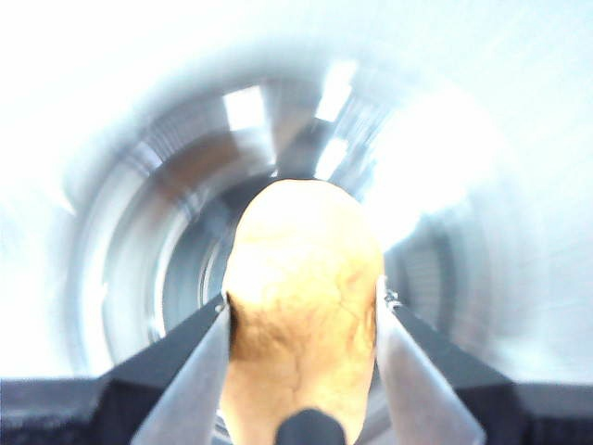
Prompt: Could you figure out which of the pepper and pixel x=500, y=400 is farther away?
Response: No pepper in view.

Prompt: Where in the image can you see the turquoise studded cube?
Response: Not in the image.

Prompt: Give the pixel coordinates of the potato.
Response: x=305, y=297

